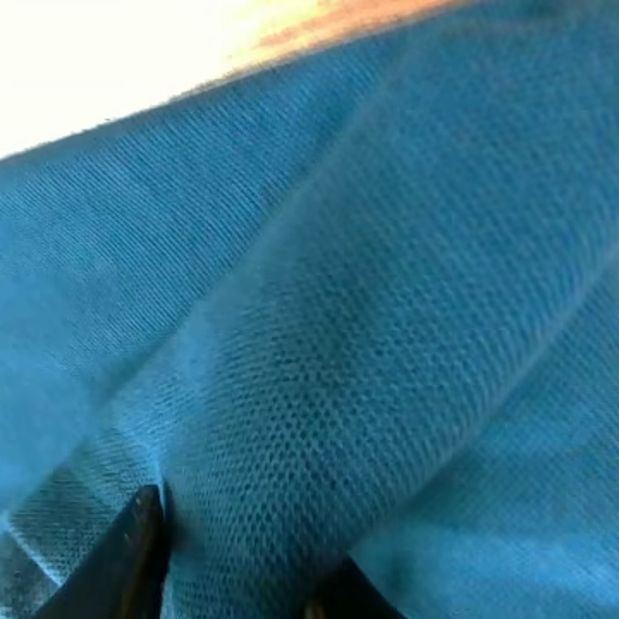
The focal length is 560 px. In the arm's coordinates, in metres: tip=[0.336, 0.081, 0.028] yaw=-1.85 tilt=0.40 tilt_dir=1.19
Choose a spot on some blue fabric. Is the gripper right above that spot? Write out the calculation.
Blue fabric: pixel (263, 301)
Spot straight below the gripper: (225, 513)
Gap right in the picture ≈ 0.001 m
Gap up in the picture ≈ 0.035 m
Picture right, in the arm's axes = (cos(yaw), sin(yaw)) = (cos(-1.85), sin(-1.85)) = (-0.276, -0.961)
Picture up, in the arm's axes = (-sin(yaw), cos(yaw)) = (0.961, -0.276)
Move = gap right · picture right + gap up · picture up = 0.001 · (-0.276, -0.961) + 0.035 · (0.961, -0.276) = (0.033, -0.011) m
Target = tip + move = (0.336, 0.081) + (0.033, -0.011) = (0.369, 0.070) m
Length of the move = √(0.033² + (-0.011)²) = 0.035 m
Lined up (within 0.02 m)? 0.035 ≥ 0.02, so no
